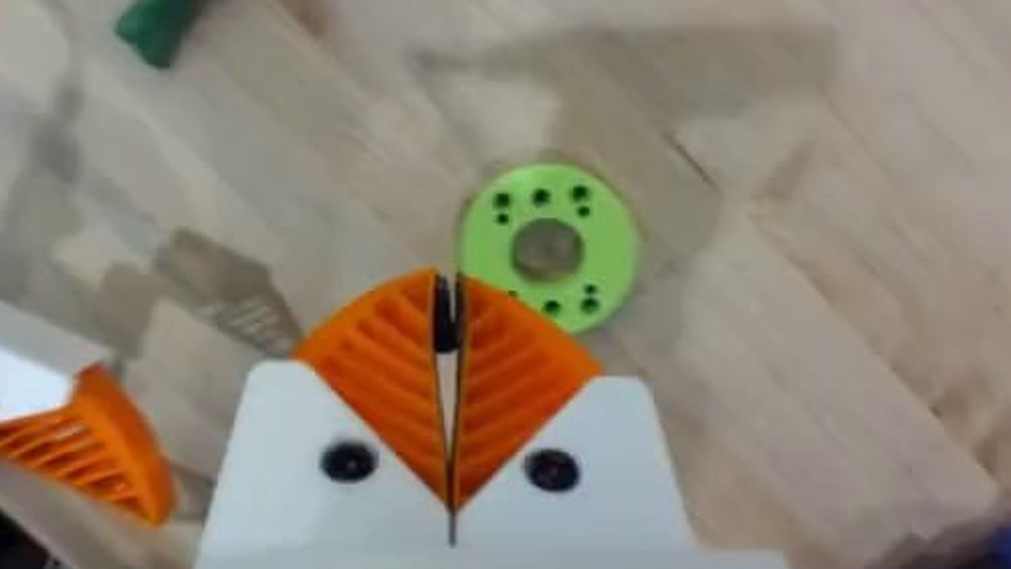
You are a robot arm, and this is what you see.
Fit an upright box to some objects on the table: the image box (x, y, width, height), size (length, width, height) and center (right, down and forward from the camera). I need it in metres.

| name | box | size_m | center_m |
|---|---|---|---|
| green plastic disc | [458, 163, 180, 170] | [0.088, 0.072, 0.020] | [0.025, -0.024, 0.380] |

